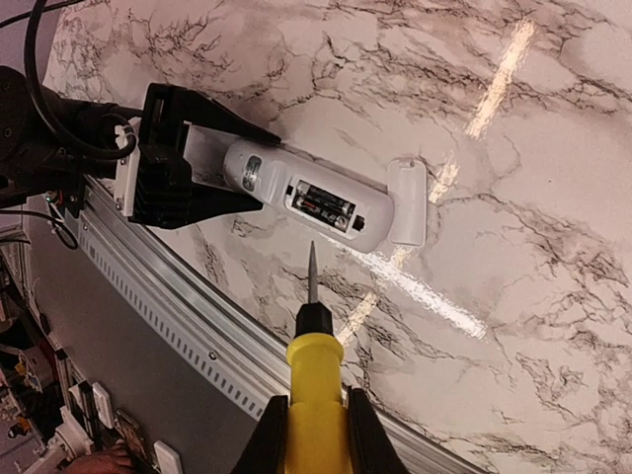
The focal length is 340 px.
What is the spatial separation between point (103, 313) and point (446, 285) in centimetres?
49.9

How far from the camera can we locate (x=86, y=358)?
0.569 meters

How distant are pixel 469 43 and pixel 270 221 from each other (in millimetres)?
206

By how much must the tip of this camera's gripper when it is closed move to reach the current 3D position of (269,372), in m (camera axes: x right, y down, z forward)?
(-0.042, 0.090, 0.234)

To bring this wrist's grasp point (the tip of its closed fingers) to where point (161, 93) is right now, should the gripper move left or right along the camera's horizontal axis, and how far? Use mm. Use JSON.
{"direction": "left", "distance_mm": 97}

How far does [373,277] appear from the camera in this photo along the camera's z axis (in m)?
0.254

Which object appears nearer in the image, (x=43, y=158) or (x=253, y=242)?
(x=43, y=158)

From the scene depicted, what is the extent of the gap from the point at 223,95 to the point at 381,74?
14.0 centimetres

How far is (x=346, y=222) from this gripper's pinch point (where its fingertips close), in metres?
0.151

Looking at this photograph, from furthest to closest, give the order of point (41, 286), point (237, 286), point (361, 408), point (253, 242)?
point (41, 286)
point (237, 286)
point (253, 242)
point (361, 408)

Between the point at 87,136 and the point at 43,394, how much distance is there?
326.3cm

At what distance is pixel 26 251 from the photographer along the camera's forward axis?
626mm

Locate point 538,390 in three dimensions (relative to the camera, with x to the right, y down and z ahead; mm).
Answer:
(184, 125, 210)

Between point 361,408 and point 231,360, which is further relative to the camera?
point 231,360

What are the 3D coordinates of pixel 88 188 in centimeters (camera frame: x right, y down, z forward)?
(-31.2, -6.6, 41.2)

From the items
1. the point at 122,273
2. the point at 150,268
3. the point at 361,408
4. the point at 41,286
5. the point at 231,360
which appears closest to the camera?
the point at 361,408

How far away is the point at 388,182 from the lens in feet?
0.761

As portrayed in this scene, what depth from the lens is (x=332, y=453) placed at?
2.70 inches

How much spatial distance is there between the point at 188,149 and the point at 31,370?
230.6 cm

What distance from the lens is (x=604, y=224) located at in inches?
6.61

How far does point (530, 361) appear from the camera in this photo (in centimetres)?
21.0

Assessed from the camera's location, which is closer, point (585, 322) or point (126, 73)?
point (585, 322)

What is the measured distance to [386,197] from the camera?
22.7 centimetres

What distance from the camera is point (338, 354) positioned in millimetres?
104

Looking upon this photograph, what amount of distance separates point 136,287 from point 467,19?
0.449 meters

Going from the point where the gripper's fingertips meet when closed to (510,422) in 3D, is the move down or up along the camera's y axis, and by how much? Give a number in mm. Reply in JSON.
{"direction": "down", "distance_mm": 109}

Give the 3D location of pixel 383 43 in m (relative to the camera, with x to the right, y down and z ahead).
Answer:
(0.053, -0.133, 0.209)
